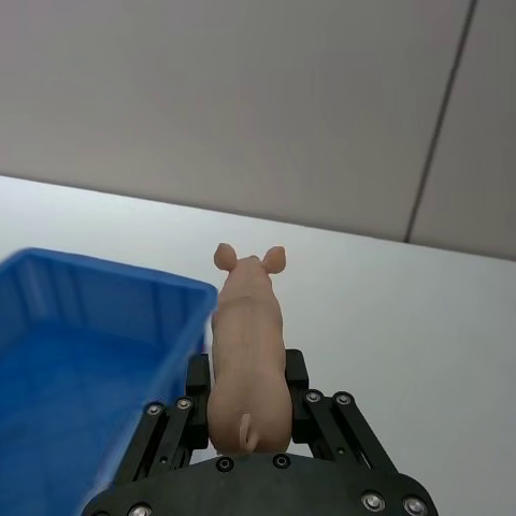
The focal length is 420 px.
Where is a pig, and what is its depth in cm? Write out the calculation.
Location: (246, 334)
Edges: (211, 349), (284, 349)
Apparent size = 284 - 211 = 73 px
Actual size ≈ 2.6 cm
Depth = focal length × actual size / apparent size = 420 × 2.6 / 73 = 15.0 cm
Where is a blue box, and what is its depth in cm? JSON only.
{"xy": [54, 282], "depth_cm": 36.0}
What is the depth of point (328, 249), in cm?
50.8
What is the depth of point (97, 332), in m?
0.372
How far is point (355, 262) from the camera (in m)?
0.486
